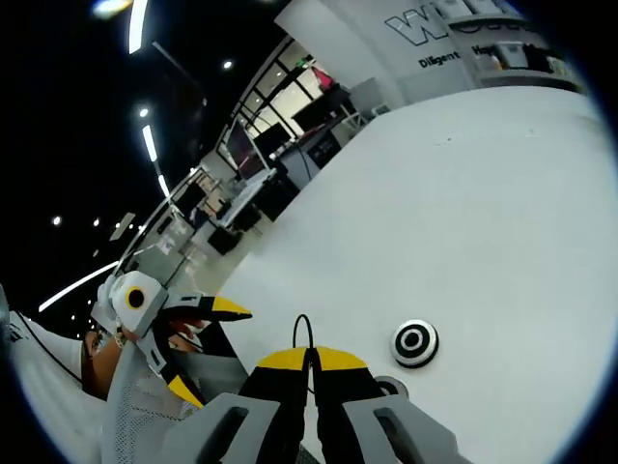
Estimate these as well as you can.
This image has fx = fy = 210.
Please give distance of pixel (226,331) from the wheel at (415,342). Answer in m. Return JSON.
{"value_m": 0.36}
Please give distance of pixel (313,101) from pixel (349,175). Answer in m. Return JSON.
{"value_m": 2.87}
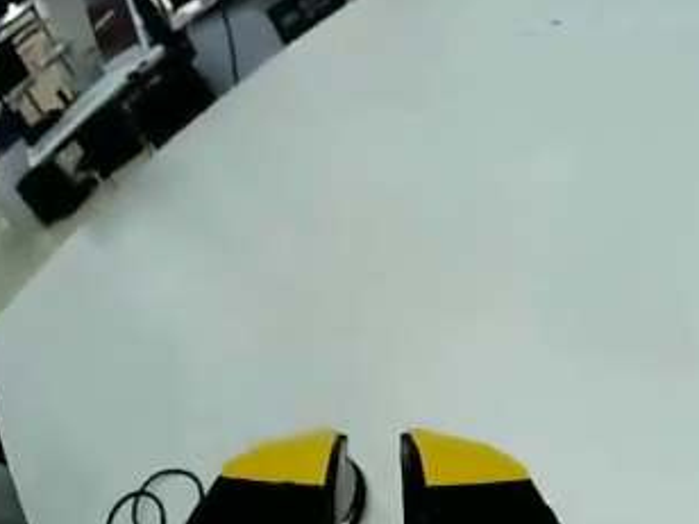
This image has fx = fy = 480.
Please give distance of pixel (563,28) from pixel (194,189). Answer in m. Return JSON.
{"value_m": 0.40}
Please give distance of pixel (634,10) from pixel (666,359). Answer in m. Return JSON.
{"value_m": 0.37}
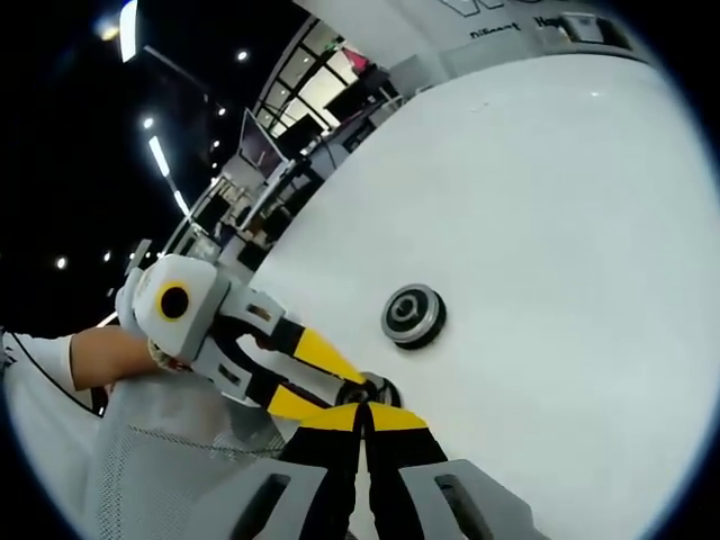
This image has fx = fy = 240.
Please give distance of pixel (194,201) from pixel (278,159). Answer in m. Return JSON.
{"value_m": 5.18}
Please give distance of pixel (291,251) from pixel (402,132). Answer in m. Return JSON.
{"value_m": 0.40}
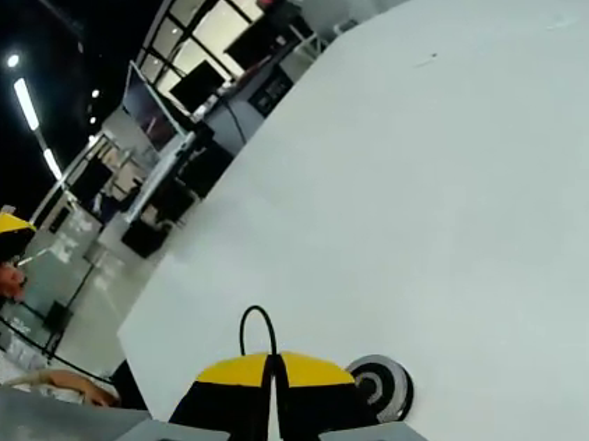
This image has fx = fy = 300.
Please give distance of the wheel at (383,388) from pixel (194,3). Answer in m. Return JSON.
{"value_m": 4.10}
Please give distance of pixel (431,176) from pixel (189,306). Answer in m. Return JSON.
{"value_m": 0.33}
